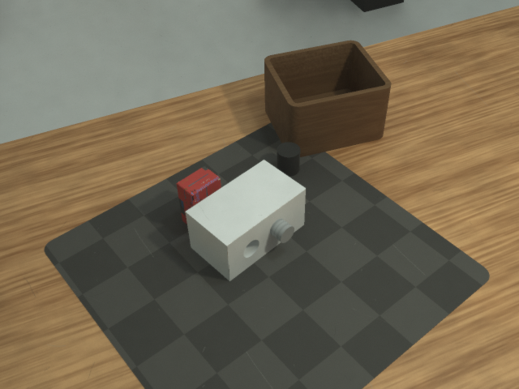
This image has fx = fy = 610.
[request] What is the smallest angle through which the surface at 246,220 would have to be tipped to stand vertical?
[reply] 90 degrees
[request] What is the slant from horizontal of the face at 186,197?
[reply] 89 degrees
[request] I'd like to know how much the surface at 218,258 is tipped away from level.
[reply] 90 degrees
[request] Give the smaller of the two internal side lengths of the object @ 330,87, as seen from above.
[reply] 0.10 metres
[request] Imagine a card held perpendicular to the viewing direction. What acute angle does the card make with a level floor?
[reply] 45 degrees
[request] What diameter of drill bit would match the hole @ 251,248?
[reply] 0.02 metres
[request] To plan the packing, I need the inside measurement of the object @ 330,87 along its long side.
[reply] 0.12 metres
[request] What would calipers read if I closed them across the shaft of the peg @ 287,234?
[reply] 0.02 metres
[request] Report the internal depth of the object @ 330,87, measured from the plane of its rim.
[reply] 0.07 metres
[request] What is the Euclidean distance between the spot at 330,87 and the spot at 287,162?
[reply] 0.18 metres
